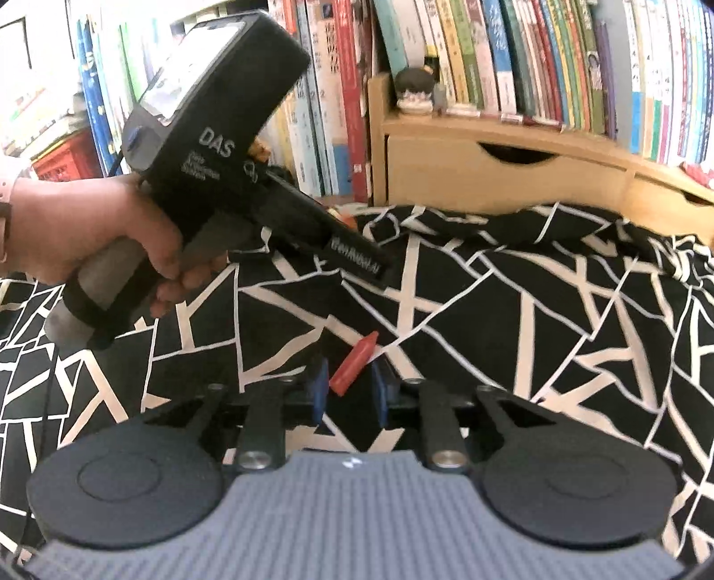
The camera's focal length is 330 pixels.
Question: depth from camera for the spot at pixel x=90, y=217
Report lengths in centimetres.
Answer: 11.0 cm.

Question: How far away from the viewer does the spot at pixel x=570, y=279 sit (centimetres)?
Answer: 22.3 cm.

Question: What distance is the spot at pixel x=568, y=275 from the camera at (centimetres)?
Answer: 22.5 cm.

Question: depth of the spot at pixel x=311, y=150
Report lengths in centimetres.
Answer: 32.9 cm.

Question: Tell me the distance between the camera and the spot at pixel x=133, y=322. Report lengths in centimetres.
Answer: 15.7 cm.

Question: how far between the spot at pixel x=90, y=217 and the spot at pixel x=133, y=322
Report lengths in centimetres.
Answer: 7.0 cm.

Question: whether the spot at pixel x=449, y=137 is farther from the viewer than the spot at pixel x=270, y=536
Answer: Yes.

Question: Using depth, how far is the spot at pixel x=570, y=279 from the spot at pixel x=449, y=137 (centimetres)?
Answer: 15.5 cm.

